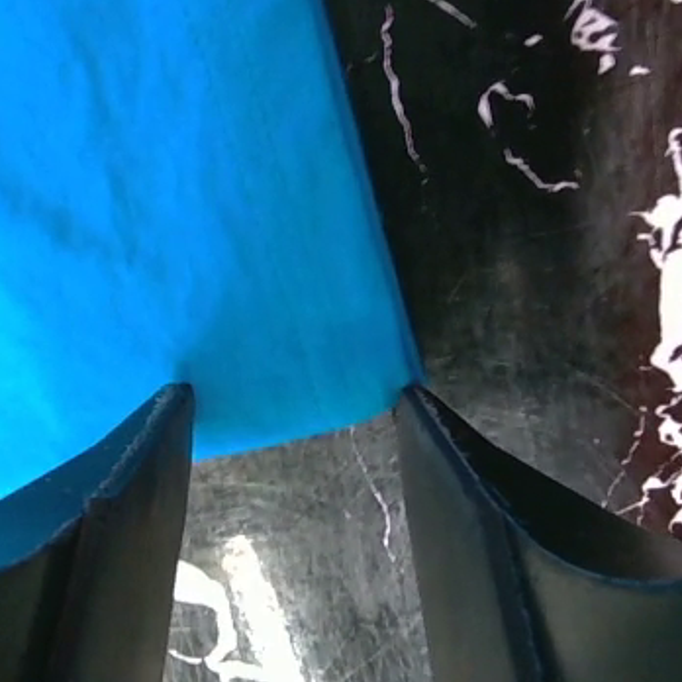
Prompt: The blue cloth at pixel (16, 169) is to the right of the end effector, true?
Response: no

Prompt: how far ahead along the gripper direction is the blue cloth
(Unit: centimeters) Answer in a sentence.
Response: Ignoring sideways offset, the blue cloth is ahead of the fingertips along the tool axis by 2.4 cm.

